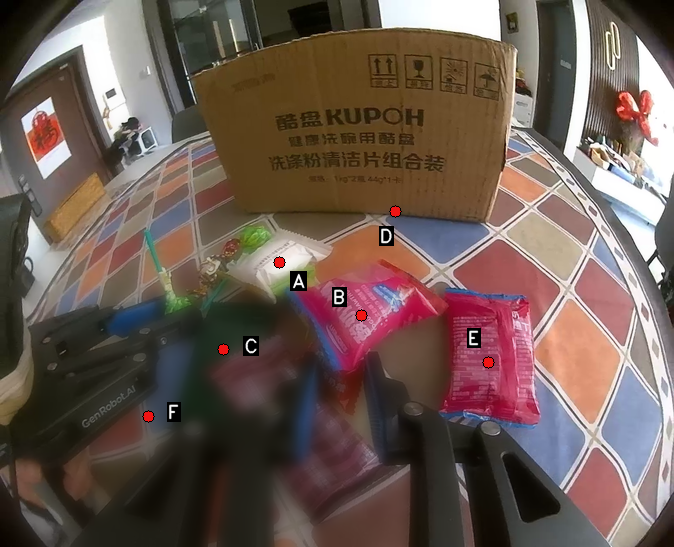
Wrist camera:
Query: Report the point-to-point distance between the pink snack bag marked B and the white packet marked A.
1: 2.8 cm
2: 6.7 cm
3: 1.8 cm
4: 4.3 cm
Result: 2: 6.7 cm
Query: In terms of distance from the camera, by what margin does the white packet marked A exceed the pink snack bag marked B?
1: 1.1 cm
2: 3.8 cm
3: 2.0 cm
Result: 2: 3.8 cm
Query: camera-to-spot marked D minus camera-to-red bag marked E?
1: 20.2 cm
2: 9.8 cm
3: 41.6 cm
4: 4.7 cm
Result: 2: 9.8 cm
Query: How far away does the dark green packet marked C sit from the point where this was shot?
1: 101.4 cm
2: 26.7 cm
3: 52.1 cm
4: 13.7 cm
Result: 4: 13.7 cm
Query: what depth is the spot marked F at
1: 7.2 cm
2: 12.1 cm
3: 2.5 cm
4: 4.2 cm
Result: 2: 12.1 cm
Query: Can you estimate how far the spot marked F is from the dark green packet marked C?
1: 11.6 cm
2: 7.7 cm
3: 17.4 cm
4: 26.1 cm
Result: 2: 7.7 cm
